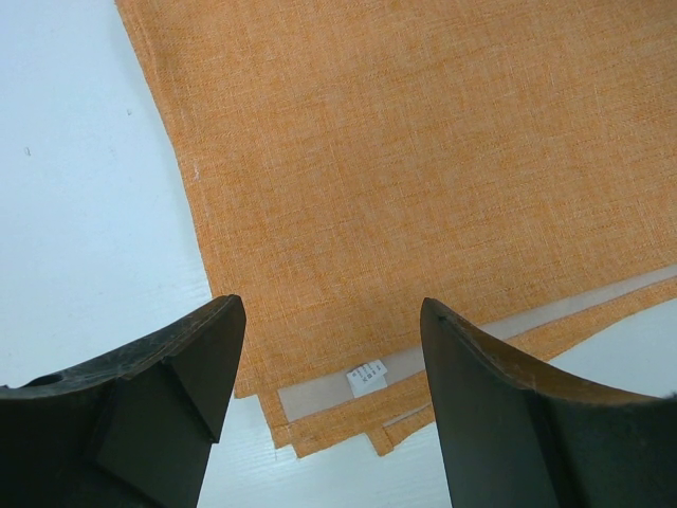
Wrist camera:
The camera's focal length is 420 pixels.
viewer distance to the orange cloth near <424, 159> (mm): 312
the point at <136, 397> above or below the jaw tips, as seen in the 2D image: below
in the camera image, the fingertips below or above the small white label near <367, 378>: above
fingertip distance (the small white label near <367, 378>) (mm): 169
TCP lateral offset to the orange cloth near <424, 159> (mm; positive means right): 64
